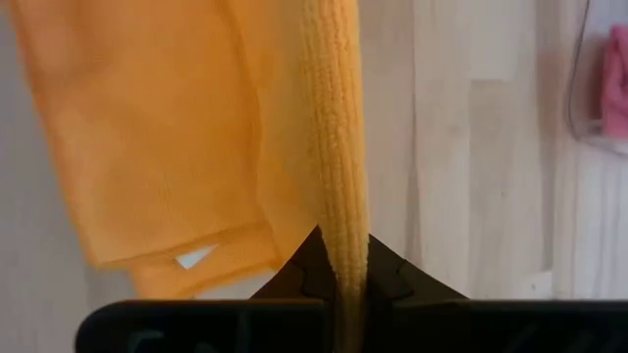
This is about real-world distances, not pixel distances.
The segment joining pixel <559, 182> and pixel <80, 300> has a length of 13.2 in.
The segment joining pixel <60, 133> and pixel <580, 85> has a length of 14.1 in.
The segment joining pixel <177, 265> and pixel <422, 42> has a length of 7.6 in.
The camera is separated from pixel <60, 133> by 5.1 in.
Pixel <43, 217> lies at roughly 5.4 in from the camera.
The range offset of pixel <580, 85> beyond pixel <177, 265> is 4.4 in.
